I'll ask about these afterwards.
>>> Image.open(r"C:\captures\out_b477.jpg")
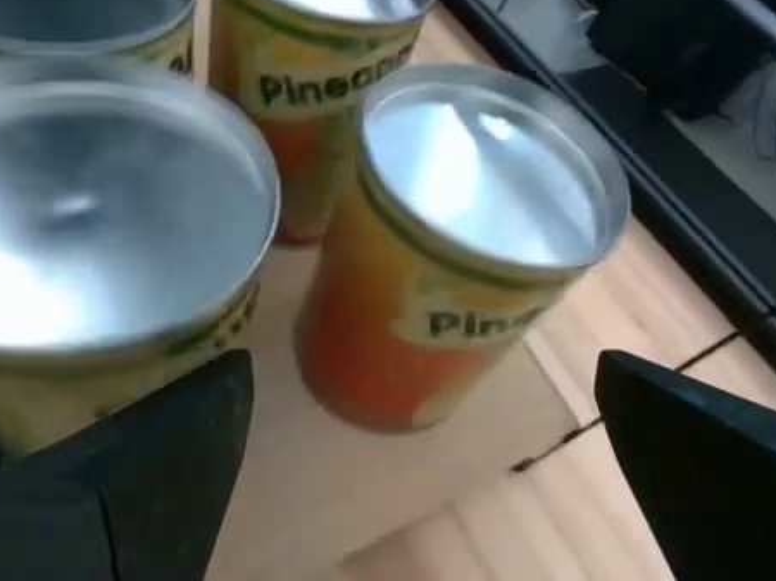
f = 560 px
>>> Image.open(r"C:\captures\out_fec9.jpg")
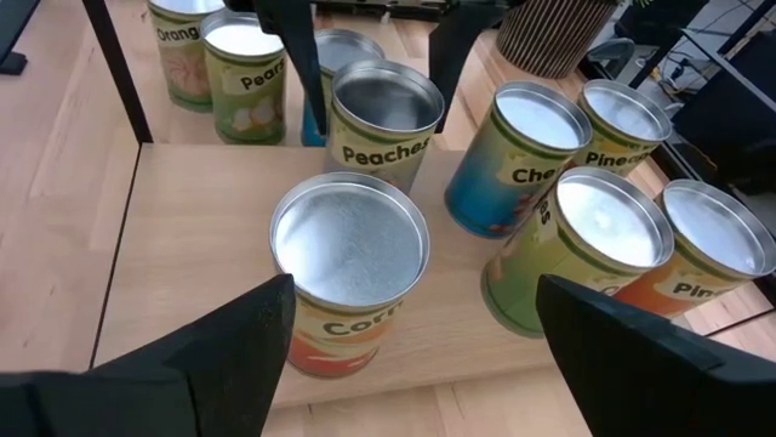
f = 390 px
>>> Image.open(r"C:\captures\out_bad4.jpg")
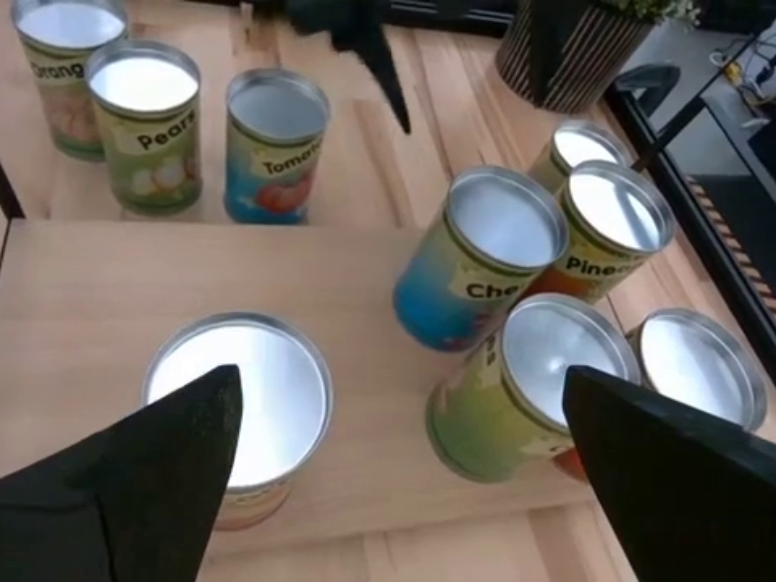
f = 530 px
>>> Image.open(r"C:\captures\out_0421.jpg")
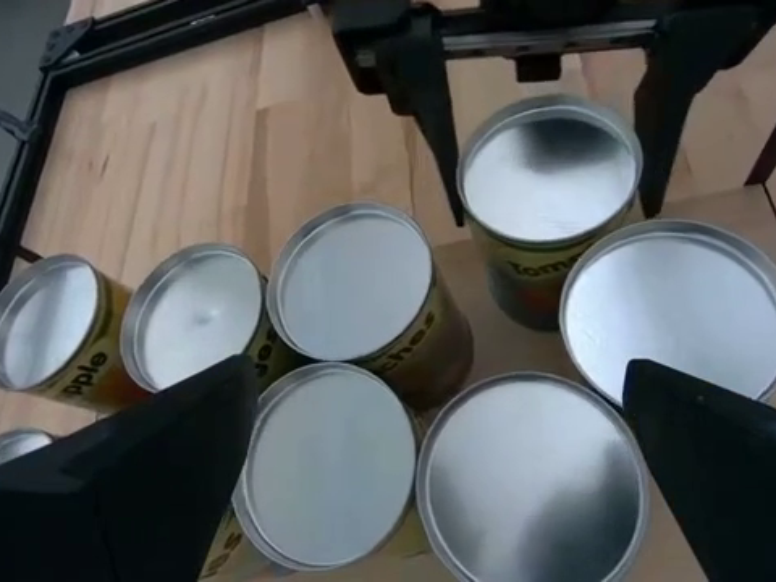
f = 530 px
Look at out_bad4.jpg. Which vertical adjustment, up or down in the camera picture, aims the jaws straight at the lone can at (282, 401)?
Down, in the image.
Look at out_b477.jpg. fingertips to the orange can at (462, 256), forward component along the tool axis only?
Approximately 1.2 centimeters.
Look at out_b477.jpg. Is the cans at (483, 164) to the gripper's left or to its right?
Going by the photo, right.
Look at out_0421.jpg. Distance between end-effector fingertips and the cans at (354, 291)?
The fingertips are 9.8 centimeters from the cans at (354, 291).
